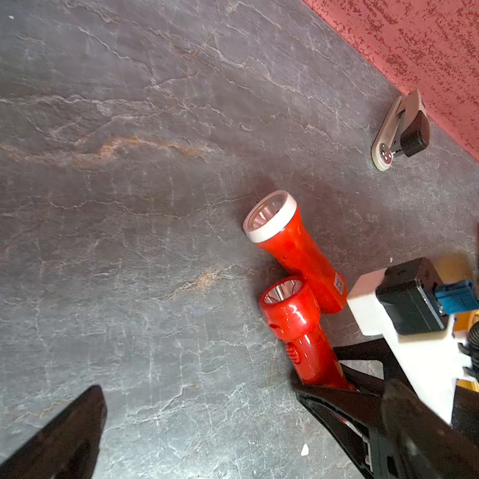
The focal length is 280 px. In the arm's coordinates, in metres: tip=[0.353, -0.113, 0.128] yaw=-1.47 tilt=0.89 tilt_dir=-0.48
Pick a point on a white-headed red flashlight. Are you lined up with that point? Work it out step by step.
White-headed red flashlight: at (293, 246)
Spot straight below the gripper: (149, 355)
Offset right in the picture ≈ 0.098 m
Offset up in the picture ≈ 0.075 m
Picture right, in the arm's axes = (cos(yaw), sin(yaw)) = (cos(-1.47), sin(-1.47)) = (0.101, -0.995)
Picture up, in the arm's axes = (-sin(yaw), cos(yaw)) = (0.995, 0.101)
Move = offset right × picture right + offset up × picture up = 0.098 × (0.101, -0.995) + 0.075 × (0.995, 0.101) = (0.085, -0.090) m
New position = tip + move = (0.353, -0.113) + (0.085, -0.090) = (0.438, -0.203) m
Length of the move = √(0.085² + (-0.090)²) = 0.124 m
Lined up (within 0.02 m)? 0.124 ≥ 0.02, so no
